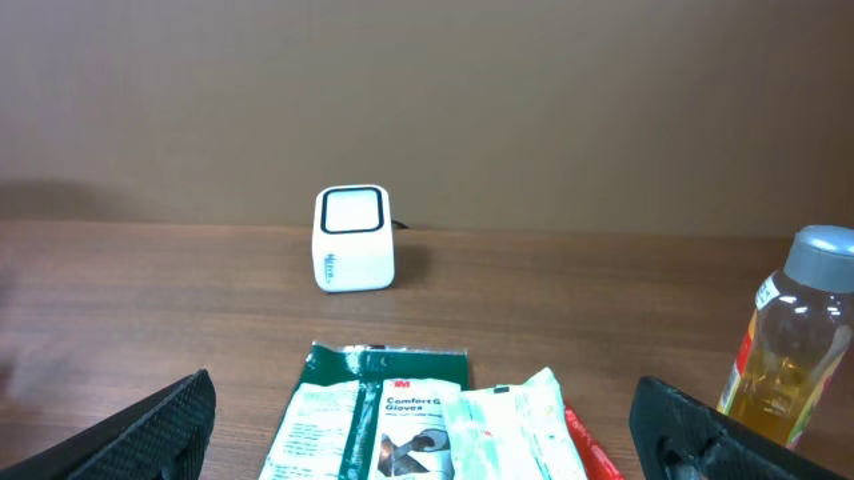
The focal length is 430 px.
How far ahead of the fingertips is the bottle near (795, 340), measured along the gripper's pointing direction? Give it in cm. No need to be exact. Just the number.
12
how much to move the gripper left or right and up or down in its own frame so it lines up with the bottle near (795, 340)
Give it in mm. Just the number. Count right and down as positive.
(+200, +74)
